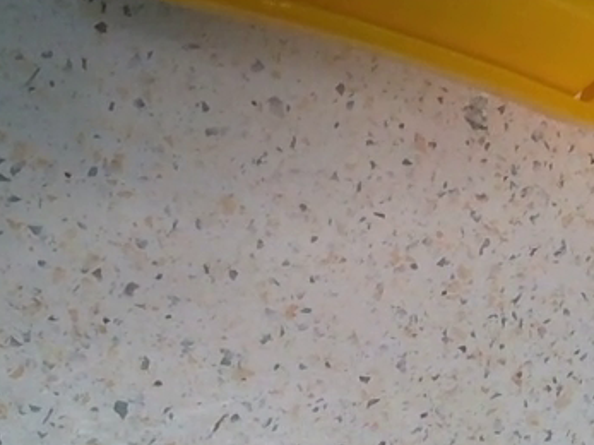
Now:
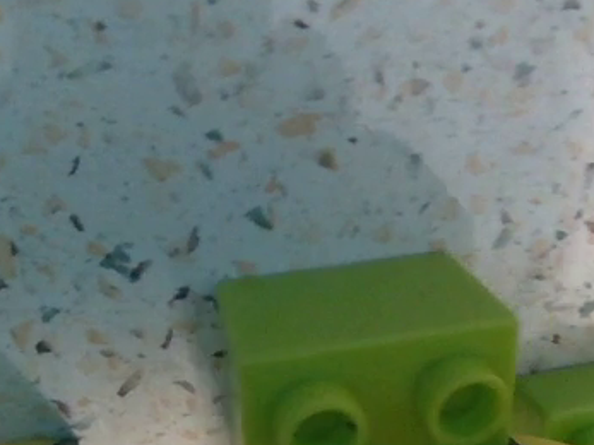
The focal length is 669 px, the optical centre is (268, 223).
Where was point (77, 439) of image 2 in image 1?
moved
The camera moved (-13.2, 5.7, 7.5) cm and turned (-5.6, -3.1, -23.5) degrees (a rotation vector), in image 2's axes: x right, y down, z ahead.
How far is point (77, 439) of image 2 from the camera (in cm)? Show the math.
In image 1: it moved, so can't triangulate
Depth ≈ 9.0 cm
